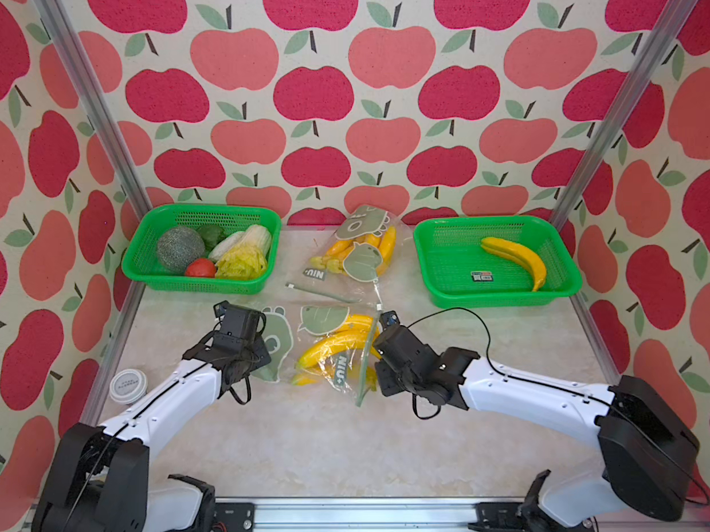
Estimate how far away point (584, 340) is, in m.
1.008
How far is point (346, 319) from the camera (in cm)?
86.8
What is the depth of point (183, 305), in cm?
106.7
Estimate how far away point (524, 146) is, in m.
1.070
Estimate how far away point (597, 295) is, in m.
1.079
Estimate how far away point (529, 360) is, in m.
0.969
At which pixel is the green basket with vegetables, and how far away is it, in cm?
(199, 247), 108.0 cm
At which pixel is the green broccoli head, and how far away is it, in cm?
(178, 246), 104.8 cm
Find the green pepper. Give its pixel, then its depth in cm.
(211, 235), 115.0 cm
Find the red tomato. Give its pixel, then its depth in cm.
(201, 267), 105.8 cm
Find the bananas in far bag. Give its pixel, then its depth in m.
(333, 259), 1.089 m
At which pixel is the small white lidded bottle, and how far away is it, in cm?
(125, 384), 85.9 cm
